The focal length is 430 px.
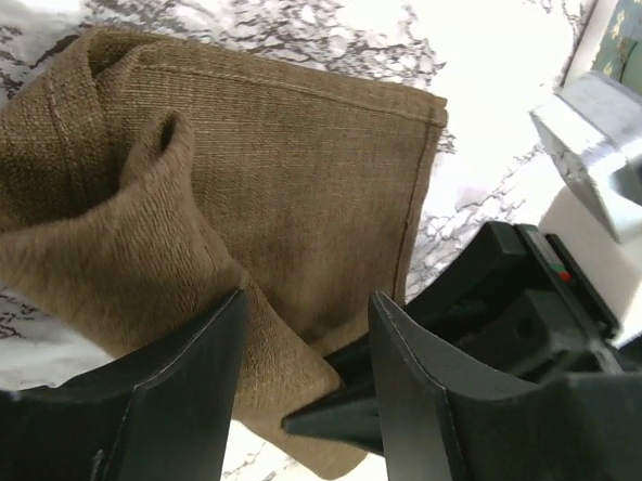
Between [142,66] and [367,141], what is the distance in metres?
0.107

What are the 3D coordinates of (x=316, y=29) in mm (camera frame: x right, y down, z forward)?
(-2, -80, 162)

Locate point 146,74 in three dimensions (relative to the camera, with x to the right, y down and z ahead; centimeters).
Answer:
(-4.9, -4.7, 12.1)

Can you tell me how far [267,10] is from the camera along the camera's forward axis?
14.6cm

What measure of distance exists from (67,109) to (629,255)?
0.169 meters

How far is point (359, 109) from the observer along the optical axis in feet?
0.615

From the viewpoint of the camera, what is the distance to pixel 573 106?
13.0cm

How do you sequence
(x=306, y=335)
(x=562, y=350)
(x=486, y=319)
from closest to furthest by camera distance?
(x=562, y=350) → (x=486, y=319) → (x=306, y=335)

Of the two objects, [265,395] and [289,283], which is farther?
[289,283]

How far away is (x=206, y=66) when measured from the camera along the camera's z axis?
0.437 feet

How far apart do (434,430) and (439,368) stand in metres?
0.020

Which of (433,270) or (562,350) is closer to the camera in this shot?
(562,350)

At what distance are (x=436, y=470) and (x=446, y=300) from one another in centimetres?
11.6

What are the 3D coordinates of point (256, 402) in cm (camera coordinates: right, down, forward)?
(-2.5, 6.3, 16.4)

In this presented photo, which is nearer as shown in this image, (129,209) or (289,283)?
(129,209)

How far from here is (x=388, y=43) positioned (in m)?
0.192

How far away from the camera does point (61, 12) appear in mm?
107

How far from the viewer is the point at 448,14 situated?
0.702 ft

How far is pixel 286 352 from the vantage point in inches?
6.50

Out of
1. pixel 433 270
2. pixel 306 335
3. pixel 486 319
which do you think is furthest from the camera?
pixel 433 270

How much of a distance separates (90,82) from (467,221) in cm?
26.2

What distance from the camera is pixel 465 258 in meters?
0.173

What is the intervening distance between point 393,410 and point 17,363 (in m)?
0.113
